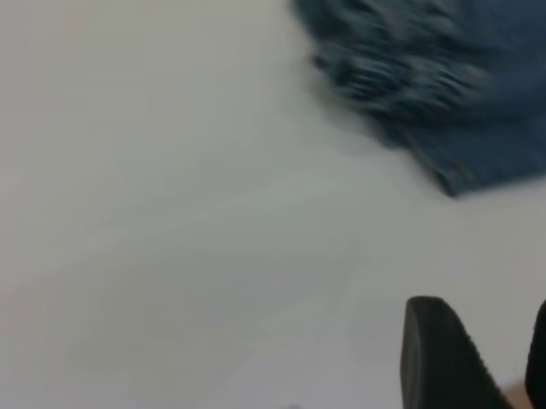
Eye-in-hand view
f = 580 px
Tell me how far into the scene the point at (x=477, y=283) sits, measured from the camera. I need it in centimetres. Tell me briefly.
Close to 42.8 cm.
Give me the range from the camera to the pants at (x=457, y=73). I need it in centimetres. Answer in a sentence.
I'd estimate 46.2 cm.
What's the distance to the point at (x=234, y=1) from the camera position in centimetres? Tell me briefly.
Looks like 54.1 cm.
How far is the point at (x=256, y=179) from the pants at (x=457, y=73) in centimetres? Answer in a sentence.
That's roughly 18.0 cm.
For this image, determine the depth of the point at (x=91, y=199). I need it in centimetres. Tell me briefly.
Somewhere near 45.1 cm.
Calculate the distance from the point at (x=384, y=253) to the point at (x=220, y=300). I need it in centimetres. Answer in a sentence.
That's roughly 12.8 cm.
